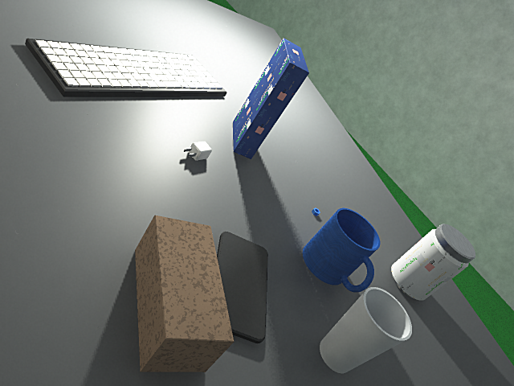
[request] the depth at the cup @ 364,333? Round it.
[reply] Approximately 49 centimeters.
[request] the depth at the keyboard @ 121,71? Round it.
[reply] Approximately 75 centimeters.
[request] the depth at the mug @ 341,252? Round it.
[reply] Approximately 62 centimeters.
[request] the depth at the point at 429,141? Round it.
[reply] Approximately 297 centimeters.
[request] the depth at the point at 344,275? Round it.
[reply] Approximately 65 centimeters.
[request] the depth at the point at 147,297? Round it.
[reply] Approximately 44 centimeters.
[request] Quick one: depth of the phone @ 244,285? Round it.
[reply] It's roughly 56 centimeters from the lens.
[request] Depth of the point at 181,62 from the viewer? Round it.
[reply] The camera is 89 centimeters from the point at 181,62.
